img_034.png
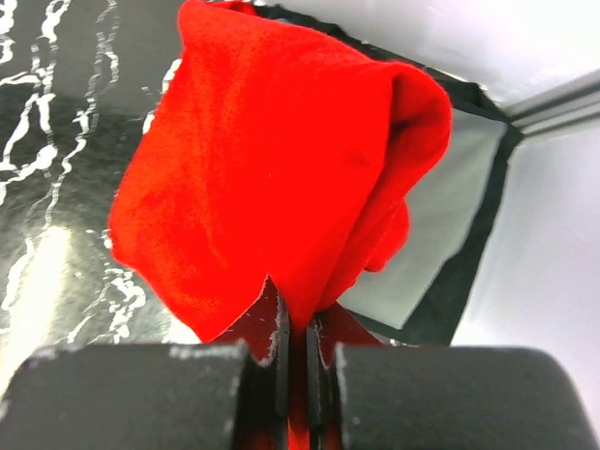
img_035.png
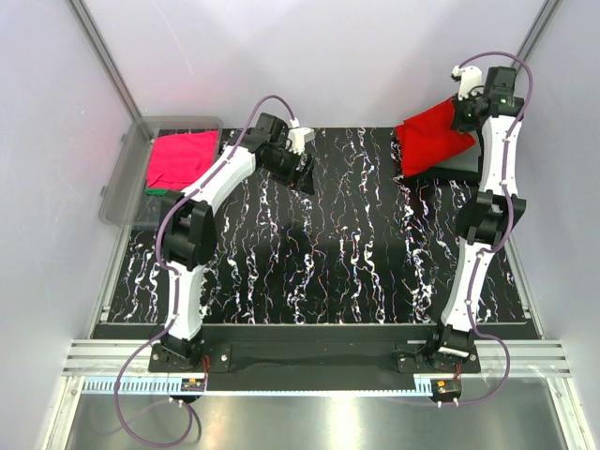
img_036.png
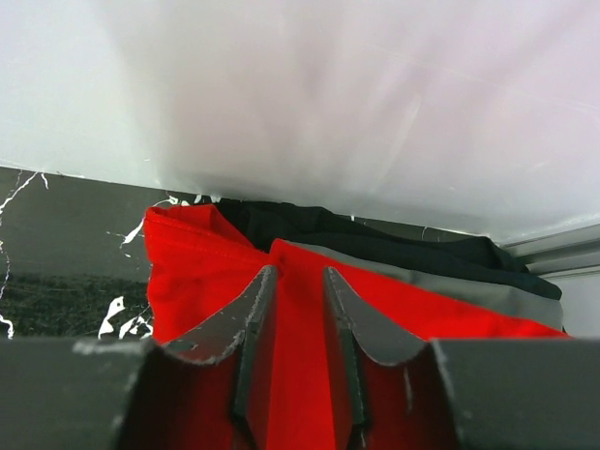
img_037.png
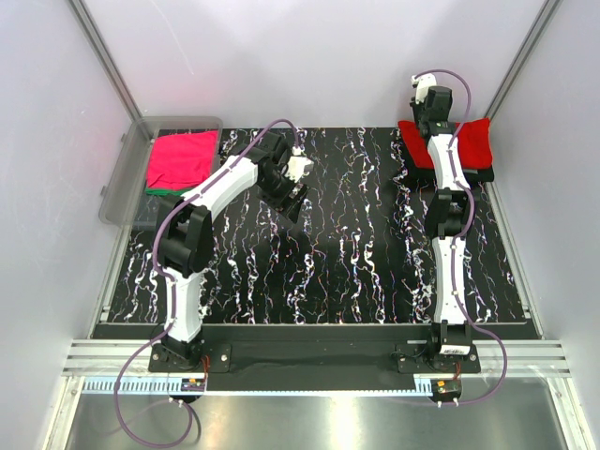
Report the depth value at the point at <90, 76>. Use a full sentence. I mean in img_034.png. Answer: The distance from the camera to the point at <90, 76> is 317mm.
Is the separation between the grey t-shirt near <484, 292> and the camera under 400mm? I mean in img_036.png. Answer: Yes.
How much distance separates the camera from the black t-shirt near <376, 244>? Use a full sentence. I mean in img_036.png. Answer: Seen from the camera, the black t-shirt near <376, 244> lies at a depth of 245mm.
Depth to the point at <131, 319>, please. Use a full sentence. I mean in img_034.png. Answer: The estimated depth of the point at <131, 319> from the camera is 326mm.
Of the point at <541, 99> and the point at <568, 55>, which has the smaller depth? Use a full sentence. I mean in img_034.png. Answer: Of the point at <541, 99> and the point at <568, 55>, the shallower in depth is the point at <568, 55>.
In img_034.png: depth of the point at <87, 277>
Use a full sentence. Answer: The point at <87, 277> appears at a camera distance of 321mm.
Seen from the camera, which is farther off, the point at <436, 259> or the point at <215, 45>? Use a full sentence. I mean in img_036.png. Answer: Of the point at <436, 259> and the point at <215, 45>, the one with the larger depth is the point at <436, 259>.
